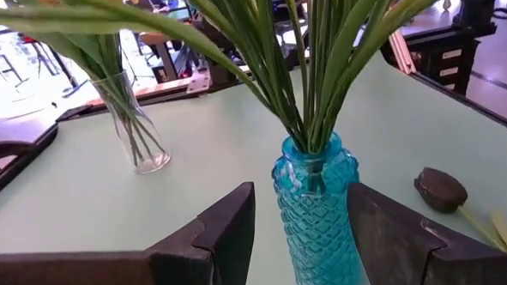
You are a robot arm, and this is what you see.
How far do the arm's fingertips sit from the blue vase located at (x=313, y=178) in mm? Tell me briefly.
Approximately 30 mm.

